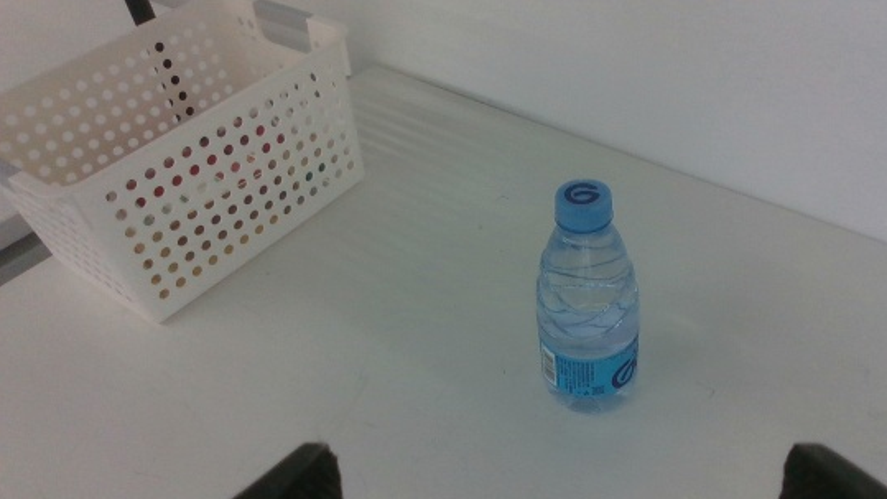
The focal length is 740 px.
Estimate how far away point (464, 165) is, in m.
0.726
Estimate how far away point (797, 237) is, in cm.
61.3
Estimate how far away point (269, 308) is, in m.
0.603
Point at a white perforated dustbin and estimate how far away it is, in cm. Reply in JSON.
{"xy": [181, 183], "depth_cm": 54.1}
